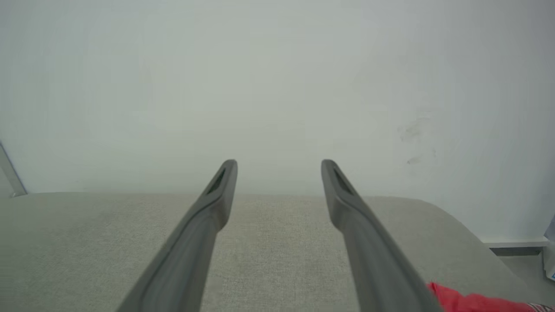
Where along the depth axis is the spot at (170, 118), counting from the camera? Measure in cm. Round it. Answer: 62 cm
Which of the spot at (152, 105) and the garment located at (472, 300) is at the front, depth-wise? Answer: The garment located at (472, 300)
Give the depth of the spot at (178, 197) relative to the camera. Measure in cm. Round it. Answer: 49 cm
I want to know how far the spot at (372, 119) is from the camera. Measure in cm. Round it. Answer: 57 cm
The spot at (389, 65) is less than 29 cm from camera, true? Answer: No
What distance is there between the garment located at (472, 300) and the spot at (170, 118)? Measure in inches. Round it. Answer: 28 in
